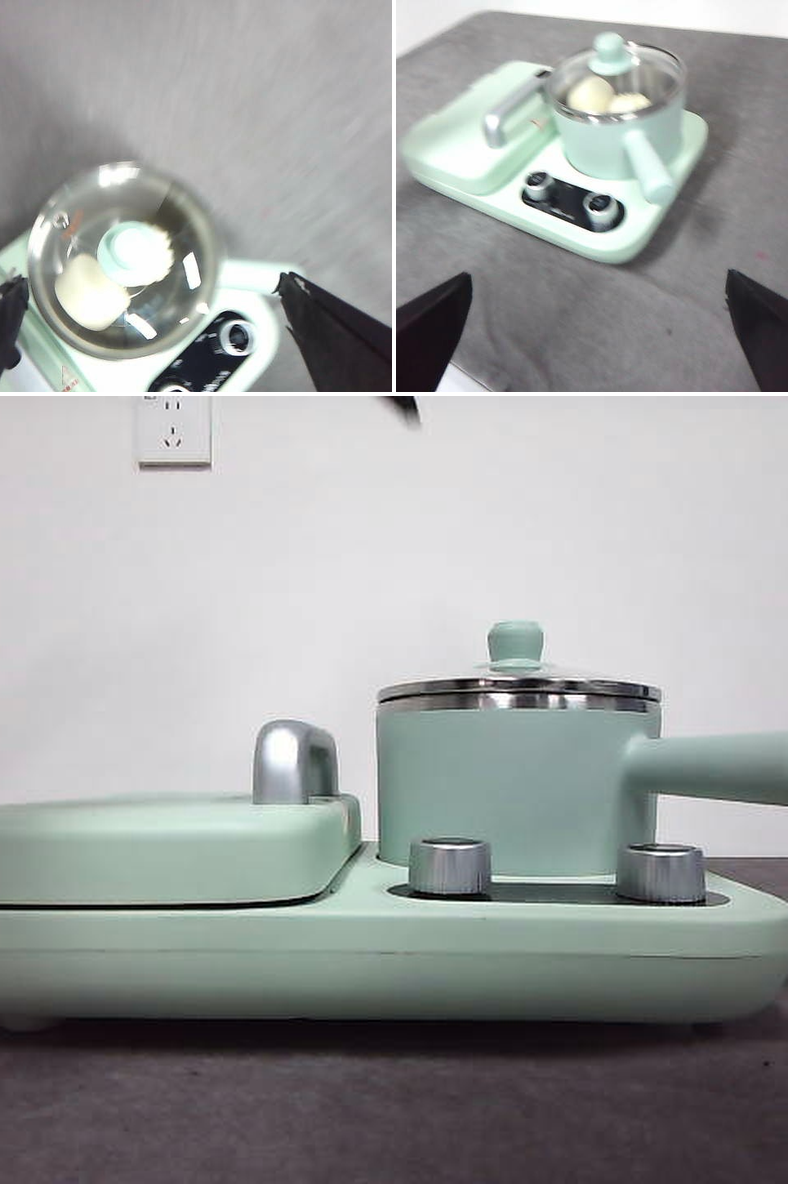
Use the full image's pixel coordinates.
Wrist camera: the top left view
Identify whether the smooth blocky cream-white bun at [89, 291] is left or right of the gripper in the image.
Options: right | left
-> left
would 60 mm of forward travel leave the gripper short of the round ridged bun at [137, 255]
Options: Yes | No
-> Yes
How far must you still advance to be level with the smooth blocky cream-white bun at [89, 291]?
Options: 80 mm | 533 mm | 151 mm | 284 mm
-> 151 mm
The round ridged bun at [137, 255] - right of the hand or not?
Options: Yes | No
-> No
